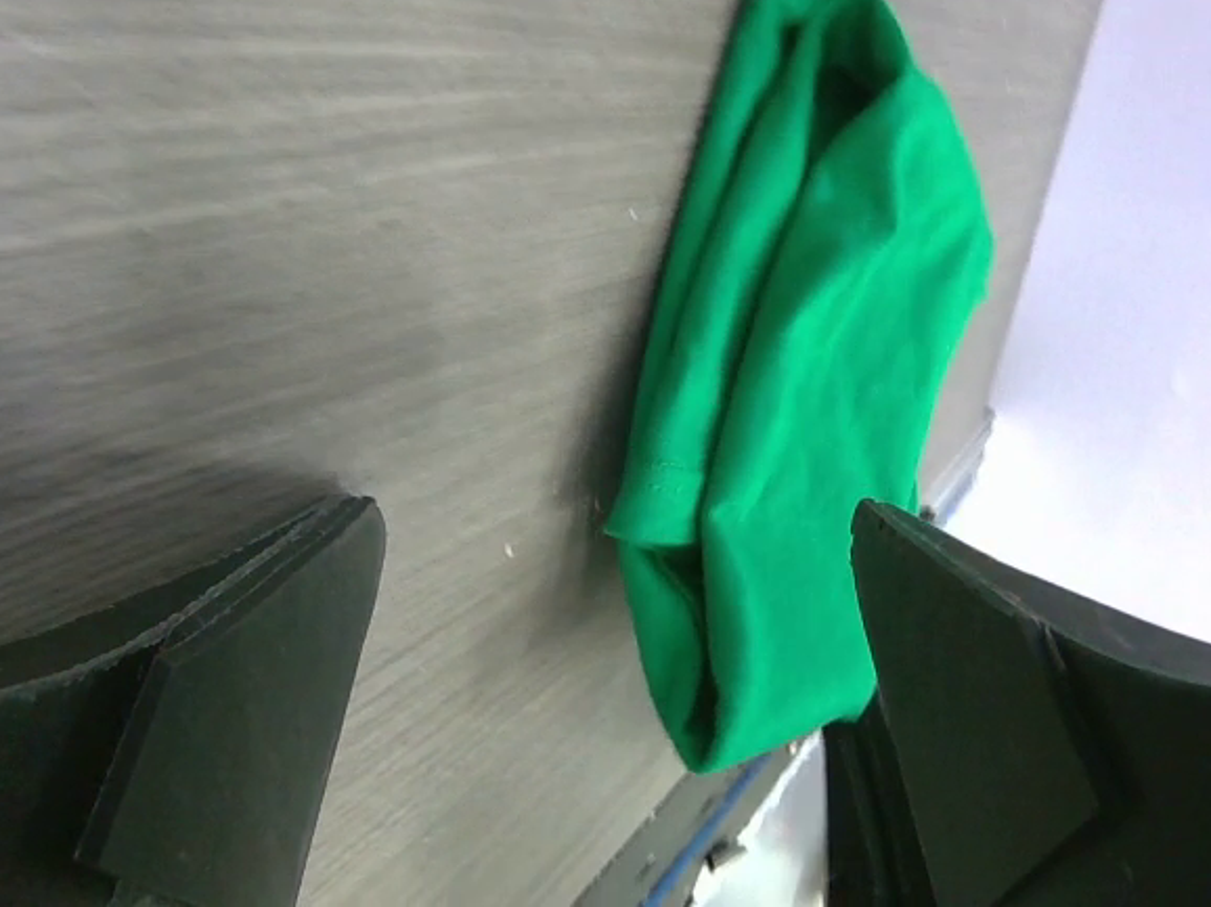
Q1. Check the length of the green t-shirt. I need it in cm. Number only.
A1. 19.7

